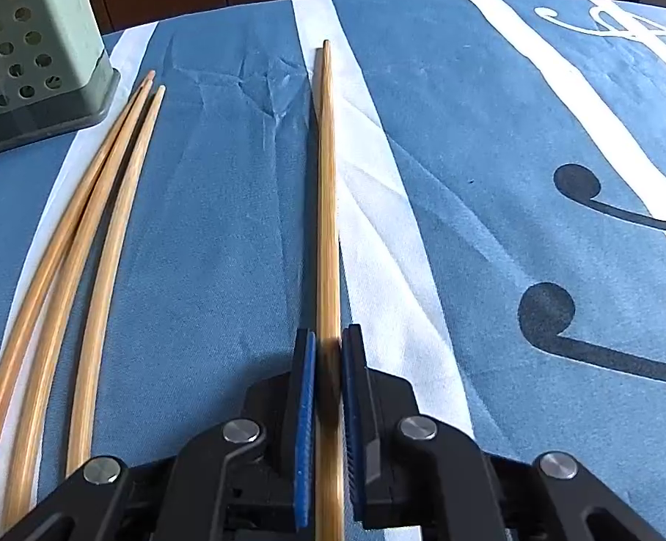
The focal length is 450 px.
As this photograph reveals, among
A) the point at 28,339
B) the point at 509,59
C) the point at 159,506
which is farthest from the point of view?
the point at 509,59

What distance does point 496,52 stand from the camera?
232 mm

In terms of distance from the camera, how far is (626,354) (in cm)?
12.3

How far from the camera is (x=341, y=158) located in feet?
0.59

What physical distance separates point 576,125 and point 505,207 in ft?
0.25

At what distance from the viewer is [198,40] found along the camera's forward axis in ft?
0.84

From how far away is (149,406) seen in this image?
0.406 feet

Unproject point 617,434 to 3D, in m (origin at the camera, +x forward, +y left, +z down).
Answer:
(0.109, -0.084, 0.050)

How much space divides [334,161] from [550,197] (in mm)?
88

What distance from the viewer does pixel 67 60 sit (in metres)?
0.18

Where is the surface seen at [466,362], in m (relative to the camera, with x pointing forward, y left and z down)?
(0.127, -0.039, 0.027)

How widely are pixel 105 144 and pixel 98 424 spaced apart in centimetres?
13.3

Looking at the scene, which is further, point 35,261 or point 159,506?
point 35,261

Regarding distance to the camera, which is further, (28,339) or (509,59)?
(509,59)

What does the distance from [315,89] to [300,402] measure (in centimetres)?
16.8

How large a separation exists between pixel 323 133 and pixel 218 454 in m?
0.14

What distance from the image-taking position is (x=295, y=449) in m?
0.08

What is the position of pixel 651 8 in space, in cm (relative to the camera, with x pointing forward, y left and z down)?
(30.1, -31.2, -24.4)

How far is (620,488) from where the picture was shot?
0.10 m

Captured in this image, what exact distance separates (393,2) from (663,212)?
22.9 cm

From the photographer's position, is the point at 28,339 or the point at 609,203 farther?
the point at 609,203

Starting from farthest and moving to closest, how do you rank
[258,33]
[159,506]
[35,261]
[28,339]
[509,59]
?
1. [258,33]
2. [509,59]
3. [35,261]
4. [28,339]
5. [159,506]

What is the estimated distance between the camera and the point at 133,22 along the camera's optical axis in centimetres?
113.2
